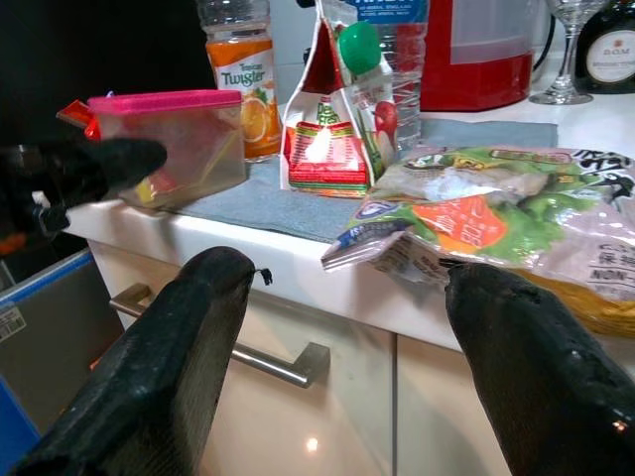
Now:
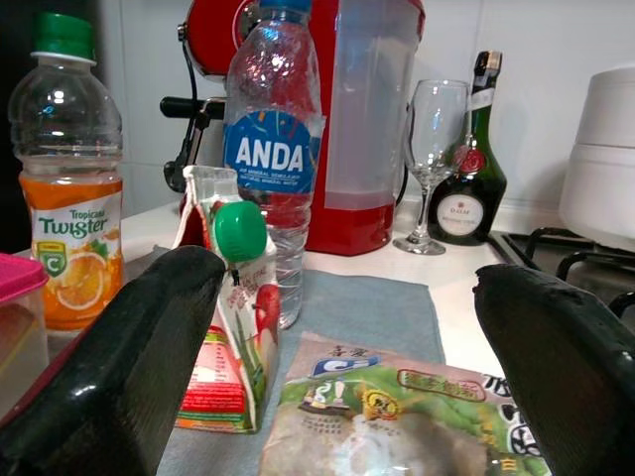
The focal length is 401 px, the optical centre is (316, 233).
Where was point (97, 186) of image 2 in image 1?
[255, 43]
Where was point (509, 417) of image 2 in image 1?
[586, 166]
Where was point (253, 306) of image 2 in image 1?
[373, 113]
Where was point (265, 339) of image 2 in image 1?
[383, 138]
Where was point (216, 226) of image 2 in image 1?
[340, 43]
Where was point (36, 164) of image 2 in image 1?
[215, 31]
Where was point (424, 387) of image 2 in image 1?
[513, 157]
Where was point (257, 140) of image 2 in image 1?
out of view
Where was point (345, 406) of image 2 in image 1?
[440, 164]
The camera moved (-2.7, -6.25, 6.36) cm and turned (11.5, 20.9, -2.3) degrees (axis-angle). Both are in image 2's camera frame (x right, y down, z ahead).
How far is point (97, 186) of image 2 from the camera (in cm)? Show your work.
Match in image 1: (255, 43)
Lens distortion: small
With the camera's turn undone = (255, 43) rotated by (-11.5, -20.9, 2.3) degrees = (107, 112)
Shift in y = 112 - 186 = -74 px
Pixels from centre = 112 - 233 = -121 px
Depth = (focal length · move down - pixels from centre · move ahead) / shift = (401 · (-6.25) - (-121) · 6.36) / (-74) = (-2506.25 - (-769.56)) / (-74) = -1736.69 / (-74) = 23.5 cm
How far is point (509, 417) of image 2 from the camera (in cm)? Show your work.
Match in image 1: (586, 166)
Lens distortion: small
With the camera's turn undone = (586, 166) rotated by (-11.5, -20.9, 2.3) degrees = (408, 258)
Shift in y = 258 - 417 = -159 px
Pixels from centre = 258 - 233 = 25 px
Depth = (focal length · move down - pixels from centre · move ahead) / shift = (401 · (-6.25) - 25 · 6.36) / (-159) = (-2506.25 - 159) / (-159) = -2665.25 / (-159) = 16.8 cm
